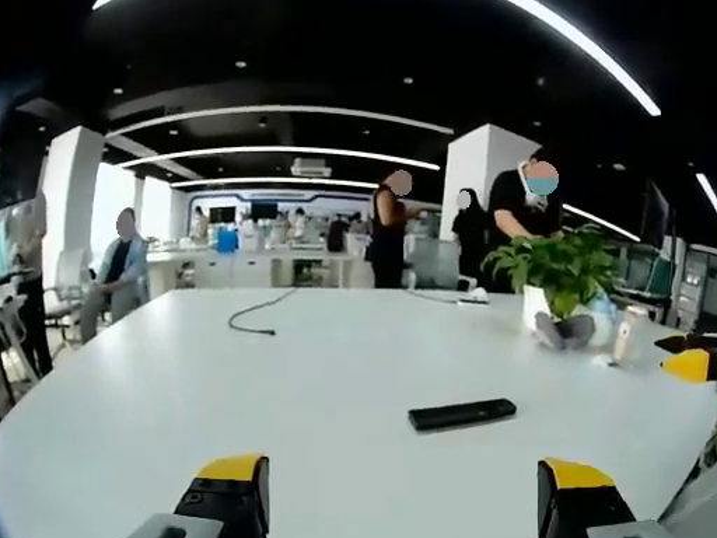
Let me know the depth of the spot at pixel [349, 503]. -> 19.9 cm.
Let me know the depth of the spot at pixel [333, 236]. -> 346.5 cm.
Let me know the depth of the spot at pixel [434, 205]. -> 458.3 cm.
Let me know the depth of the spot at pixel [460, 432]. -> 30.5 cm.
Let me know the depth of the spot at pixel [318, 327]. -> 69.8 cm.
